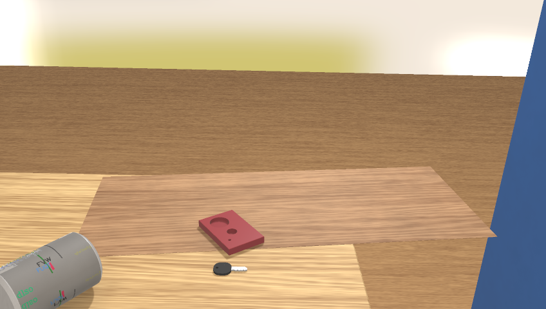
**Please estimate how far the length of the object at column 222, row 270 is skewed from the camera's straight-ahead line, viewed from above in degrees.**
90

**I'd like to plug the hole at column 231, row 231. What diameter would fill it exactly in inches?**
0.6

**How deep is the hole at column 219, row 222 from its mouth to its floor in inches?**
0.2

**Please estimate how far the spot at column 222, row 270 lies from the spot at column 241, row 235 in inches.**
3.0

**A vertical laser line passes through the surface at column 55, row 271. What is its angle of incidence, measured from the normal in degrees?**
49

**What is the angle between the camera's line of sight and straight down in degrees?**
66

